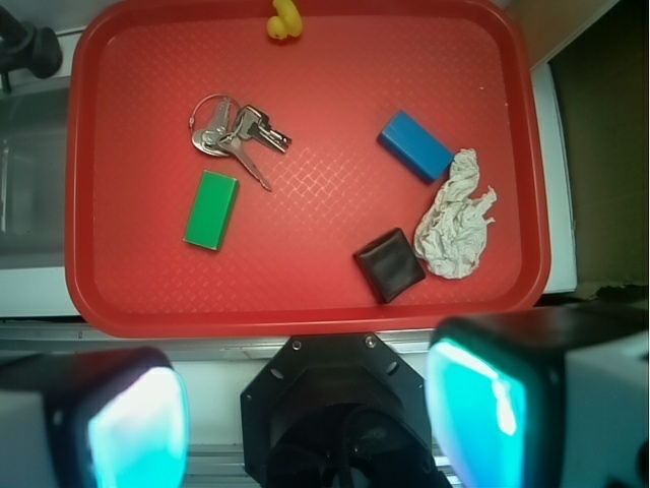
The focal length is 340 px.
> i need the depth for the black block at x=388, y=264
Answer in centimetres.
28.8
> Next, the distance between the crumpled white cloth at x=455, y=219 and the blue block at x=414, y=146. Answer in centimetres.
7.5
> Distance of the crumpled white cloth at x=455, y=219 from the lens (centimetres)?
30.1
